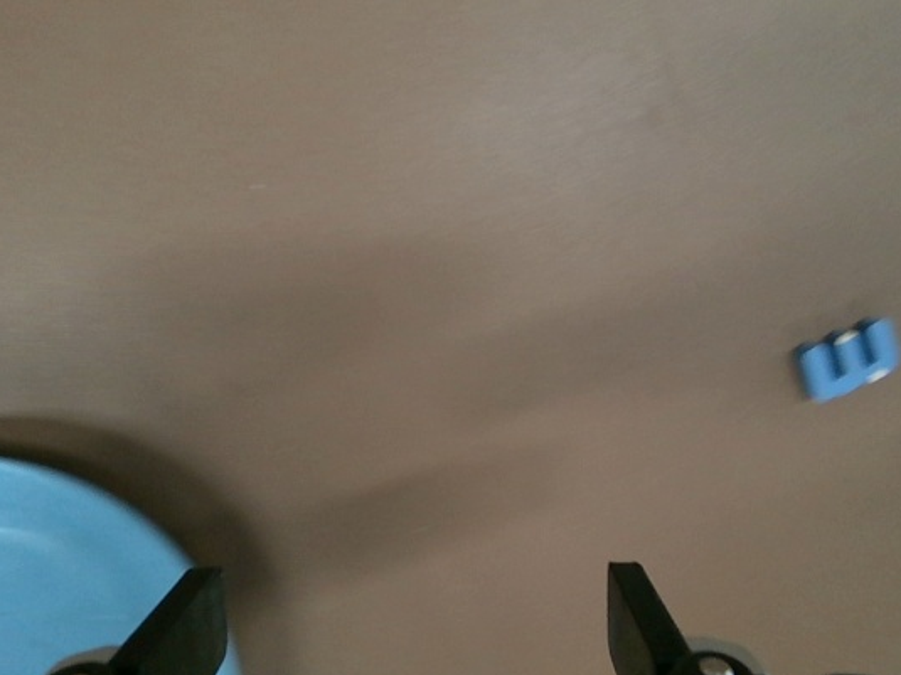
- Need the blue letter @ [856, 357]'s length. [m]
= 0.040
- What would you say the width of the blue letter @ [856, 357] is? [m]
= 0.023
